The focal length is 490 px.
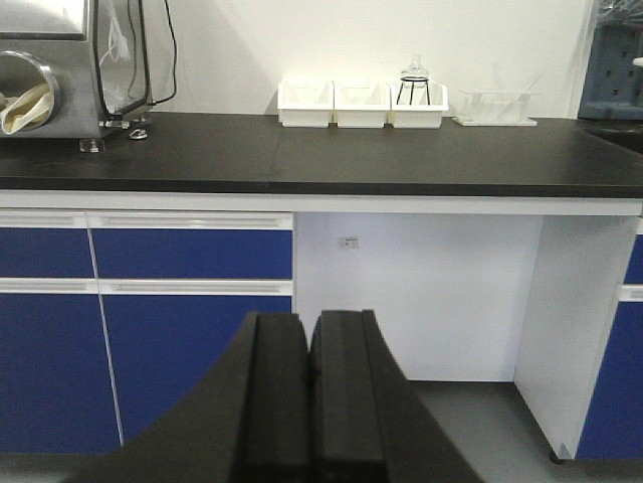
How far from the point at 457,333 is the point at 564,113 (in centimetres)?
76.6

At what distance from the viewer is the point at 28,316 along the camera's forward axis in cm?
101.6

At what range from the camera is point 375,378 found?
0.285 ft

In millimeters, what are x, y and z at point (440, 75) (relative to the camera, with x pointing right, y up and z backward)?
(397, 438, -1524)

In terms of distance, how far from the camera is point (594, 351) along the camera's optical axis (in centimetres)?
108.5

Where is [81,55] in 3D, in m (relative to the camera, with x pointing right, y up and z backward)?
(-0.445, 0.321, -0.983)

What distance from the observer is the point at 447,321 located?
4.687 ft

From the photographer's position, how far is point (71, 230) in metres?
0.95

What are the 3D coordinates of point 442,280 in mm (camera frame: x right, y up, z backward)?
(366, -165, -1378)

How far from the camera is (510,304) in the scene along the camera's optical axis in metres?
1.41

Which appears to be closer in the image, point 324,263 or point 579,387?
point 579,387

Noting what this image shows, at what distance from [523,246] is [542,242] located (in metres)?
0.05

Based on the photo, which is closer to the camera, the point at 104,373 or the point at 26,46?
the point at 26,46

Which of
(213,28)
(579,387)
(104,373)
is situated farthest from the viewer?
(213,28)

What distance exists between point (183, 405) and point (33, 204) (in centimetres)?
97.5

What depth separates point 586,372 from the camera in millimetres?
1117

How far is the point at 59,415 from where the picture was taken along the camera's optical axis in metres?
1.11

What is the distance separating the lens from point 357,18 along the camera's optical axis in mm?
1459

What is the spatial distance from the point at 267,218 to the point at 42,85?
52.4 centimetres

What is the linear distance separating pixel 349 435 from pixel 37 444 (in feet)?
4.35

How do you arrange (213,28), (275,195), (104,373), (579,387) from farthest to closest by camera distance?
(213,28)
(579,387)
(104,373)
(275,195)

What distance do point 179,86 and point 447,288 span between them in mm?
994
